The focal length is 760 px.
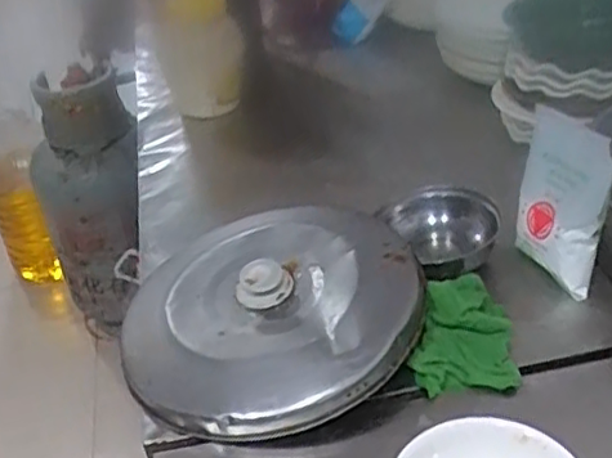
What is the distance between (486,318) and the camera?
77.4 cm

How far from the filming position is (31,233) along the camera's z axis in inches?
99.71

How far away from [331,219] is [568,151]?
270 millimetres

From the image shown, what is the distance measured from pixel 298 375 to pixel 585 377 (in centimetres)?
27.9

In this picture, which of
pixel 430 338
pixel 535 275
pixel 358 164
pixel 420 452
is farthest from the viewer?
pixel 358 164

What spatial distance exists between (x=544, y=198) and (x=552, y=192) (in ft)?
0.05

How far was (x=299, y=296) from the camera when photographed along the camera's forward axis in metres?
0.80

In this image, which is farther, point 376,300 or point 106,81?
point 106,81

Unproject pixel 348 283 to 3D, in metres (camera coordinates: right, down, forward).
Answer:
(0.044, 0.056, 0.781)

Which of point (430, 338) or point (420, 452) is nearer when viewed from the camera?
point (420, 452)

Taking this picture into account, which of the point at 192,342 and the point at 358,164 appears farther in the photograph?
the point at 358,164

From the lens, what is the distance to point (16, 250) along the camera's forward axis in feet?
8.86

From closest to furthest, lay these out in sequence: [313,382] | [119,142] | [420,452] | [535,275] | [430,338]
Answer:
[420,452], [313,382], [430,338], [535,275], [119,142]

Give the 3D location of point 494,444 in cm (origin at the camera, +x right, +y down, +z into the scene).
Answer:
(15.3, 17.6, 61.8)

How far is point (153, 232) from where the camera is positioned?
105.3cm

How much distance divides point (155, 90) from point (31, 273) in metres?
1.42

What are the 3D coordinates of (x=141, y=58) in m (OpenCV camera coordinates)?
(-0.372, -0.385, 1.717)

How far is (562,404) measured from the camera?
71.0 centimetres

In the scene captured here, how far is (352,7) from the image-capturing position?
1.67 metres

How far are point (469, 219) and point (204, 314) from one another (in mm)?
354

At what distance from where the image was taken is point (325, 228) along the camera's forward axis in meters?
0.87

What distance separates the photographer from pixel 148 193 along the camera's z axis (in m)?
1.12

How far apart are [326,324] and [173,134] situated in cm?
66.6
